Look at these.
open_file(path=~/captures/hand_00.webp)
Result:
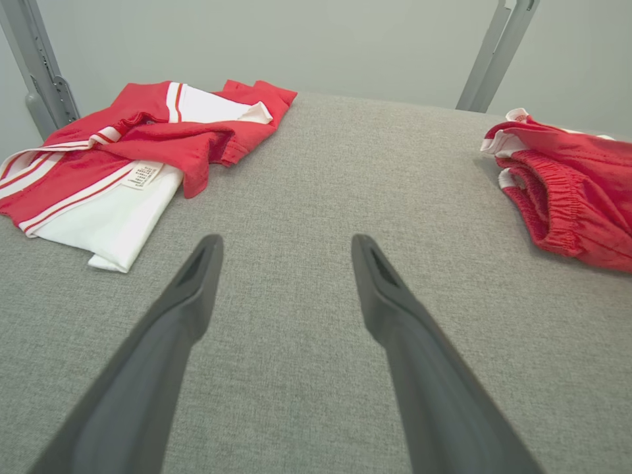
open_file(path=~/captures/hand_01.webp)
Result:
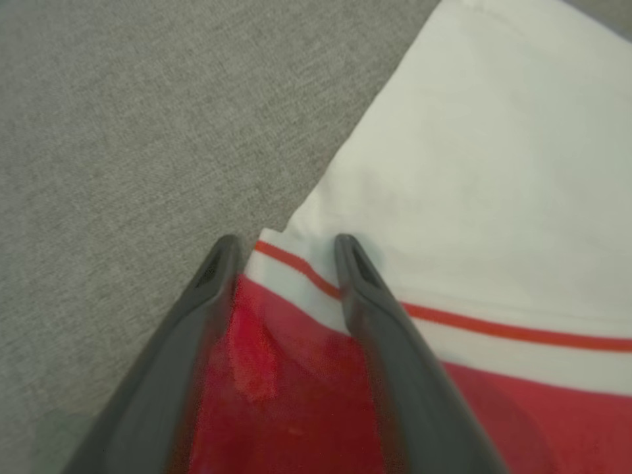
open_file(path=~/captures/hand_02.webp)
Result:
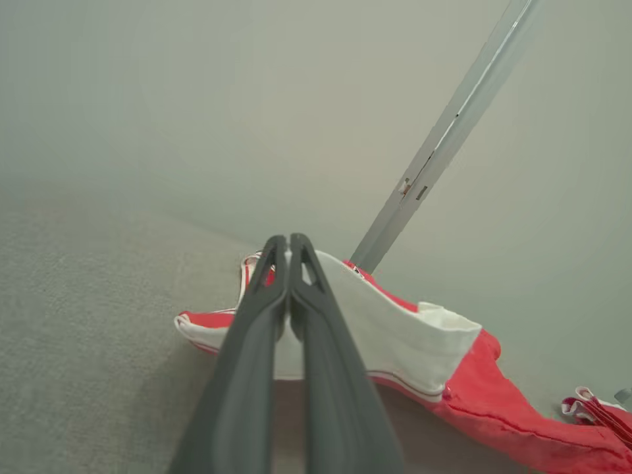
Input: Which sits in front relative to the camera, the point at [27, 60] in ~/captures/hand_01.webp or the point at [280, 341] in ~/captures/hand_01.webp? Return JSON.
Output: {"answer": "point at [280, 341] in ~/captures/hand_01.webp"}
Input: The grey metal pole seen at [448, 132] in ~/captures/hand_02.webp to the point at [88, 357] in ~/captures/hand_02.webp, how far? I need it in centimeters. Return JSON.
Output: {"answer_cm": 71.8}
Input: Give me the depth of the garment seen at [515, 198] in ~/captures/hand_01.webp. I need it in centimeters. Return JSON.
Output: {"answer_cm": 10.2}
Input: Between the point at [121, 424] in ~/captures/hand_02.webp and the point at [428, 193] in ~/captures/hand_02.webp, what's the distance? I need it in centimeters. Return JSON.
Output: {"answer_cm": 71.2}
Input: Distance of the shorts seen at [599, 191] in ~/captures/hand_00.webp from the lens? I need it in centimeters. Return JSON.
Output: {"answer_cm": 25.0}
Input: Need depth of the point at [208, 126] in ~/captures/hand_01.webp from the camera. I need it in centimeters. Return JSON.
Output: {"answer_cm": 10.6}
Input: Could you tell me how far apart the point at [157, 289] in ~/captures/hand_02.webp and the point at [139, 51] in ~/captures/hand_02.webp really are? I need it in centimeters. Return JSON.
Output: {"answer_cm": 49.3}
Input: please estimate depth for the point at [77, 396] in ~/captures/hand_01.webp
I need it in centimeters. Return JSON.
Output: {"answer_cm": 9.2}
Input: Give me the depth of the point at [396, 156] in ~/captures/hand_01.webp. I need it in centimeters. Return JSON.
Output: {"answer_cm": 10.4}
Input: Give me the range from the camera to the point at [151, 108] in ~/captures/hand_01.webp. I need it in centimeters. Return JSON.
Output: {"answer_cm": 10.8}
